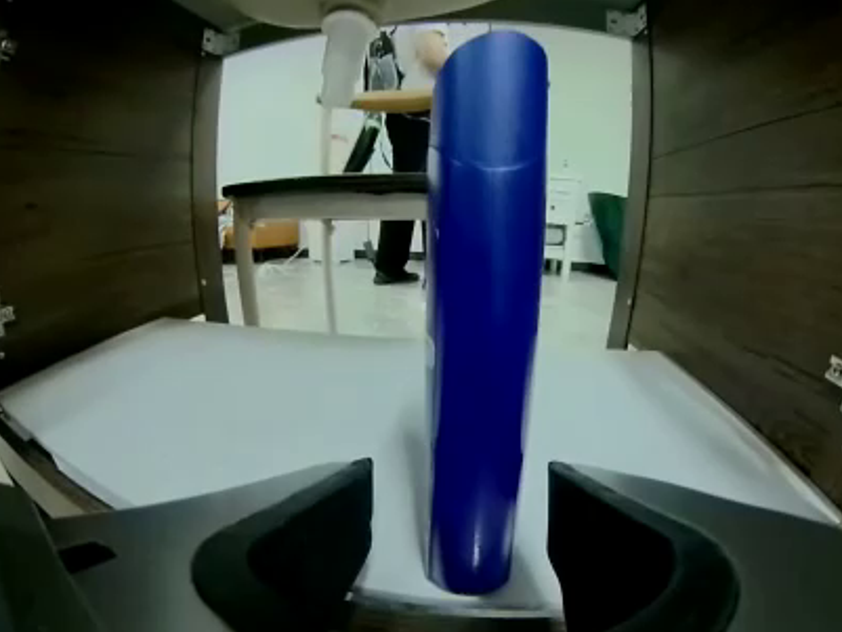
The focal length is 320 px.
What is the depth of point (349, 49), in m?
0.24
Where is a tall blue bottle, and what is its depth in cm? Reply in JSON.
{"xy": [488, 122], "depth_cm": 7.3}
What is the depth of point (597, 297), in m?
1.74
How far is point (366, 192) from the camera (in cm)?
38.8
